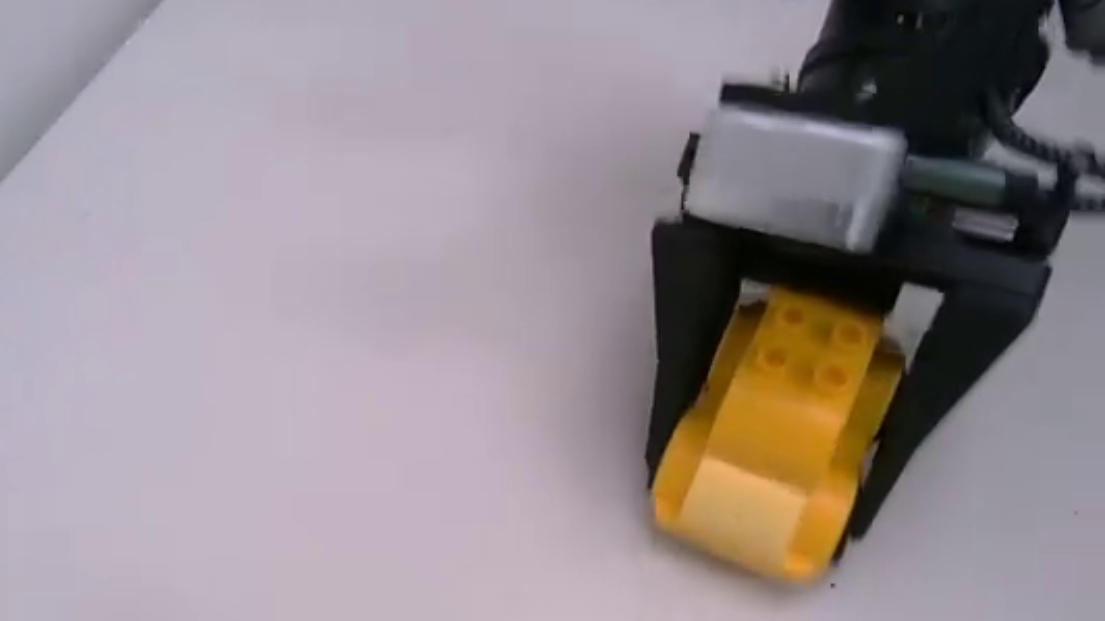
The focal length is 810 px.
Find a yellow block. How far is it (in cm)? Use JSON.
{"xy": [761, 472], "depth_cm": 23.2}
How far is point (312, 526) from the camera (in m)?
0.28
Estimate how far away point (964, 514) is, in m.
0.27
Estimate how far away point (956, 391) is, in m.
0.21
